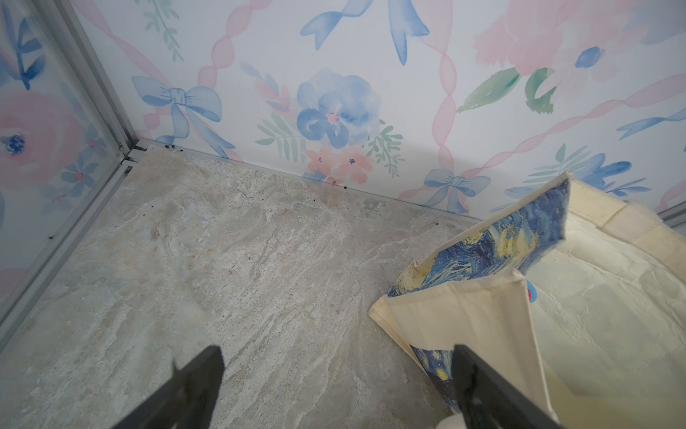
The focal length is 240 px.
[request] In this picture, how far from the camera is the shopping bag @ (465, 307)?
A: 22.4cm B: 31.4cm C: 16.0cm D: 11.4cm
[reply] A
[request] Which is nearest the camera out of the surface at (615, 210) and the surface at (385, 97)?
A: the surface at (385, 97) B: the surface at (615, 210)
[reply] B
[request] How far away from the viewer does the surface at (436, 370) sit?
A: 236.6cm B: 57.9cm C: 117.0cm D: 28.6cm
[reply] D
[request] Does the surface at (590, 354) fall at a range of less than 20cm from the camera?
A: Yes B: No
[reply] B
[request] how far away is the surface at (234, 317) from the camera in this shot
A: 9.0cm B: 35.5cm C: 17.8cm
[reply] B
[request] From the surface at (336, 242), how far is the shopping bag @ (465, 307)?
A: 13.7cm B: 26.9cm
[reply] B
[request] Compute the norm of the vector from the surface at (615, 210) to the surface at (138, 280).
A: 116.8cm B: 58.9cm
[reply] B
